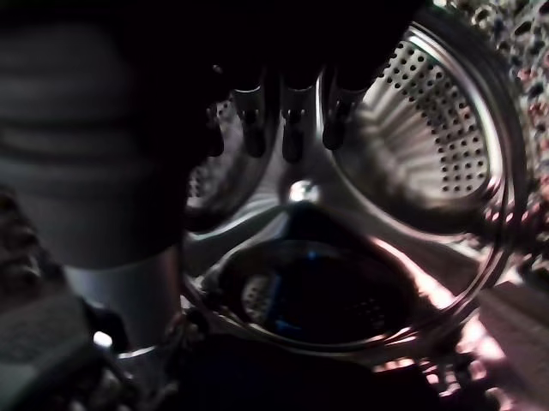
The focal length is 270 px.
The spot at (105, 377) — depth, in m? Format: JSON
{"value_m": 0.103}

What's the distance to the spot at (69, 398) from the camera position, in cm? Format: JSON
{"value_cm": 9.8}

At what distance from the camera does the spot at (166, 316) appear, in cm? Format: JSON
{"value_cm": 9.8}

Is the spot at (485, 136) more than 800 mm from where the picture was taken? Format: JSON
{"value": false}

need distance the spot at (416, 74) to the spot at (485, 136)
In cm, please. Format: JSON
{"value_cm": 11.8}

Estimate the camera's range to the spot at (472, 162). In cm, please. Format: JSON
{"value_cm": 36.2}

